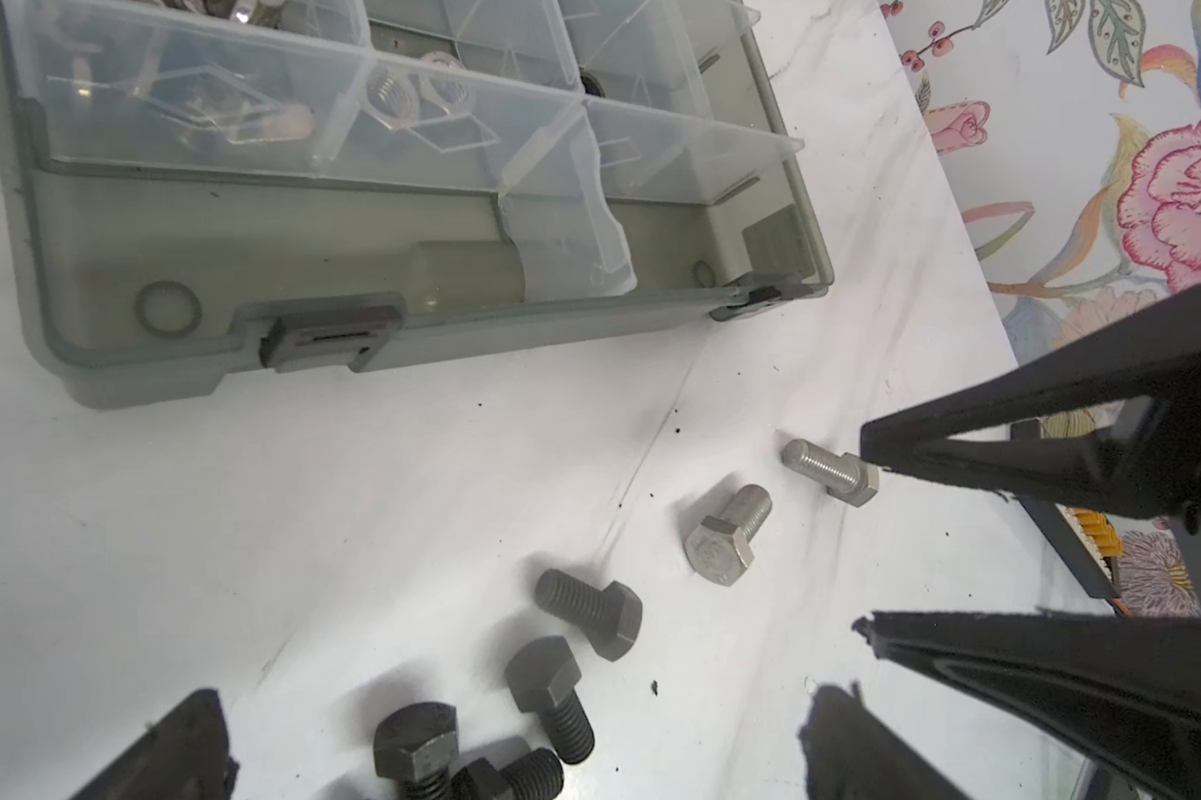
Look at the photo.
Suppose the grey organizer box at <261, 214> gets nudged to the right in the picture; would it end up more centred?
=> Yes.
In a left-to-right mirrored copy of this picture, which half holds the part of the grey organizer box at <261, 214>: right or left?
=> Right.
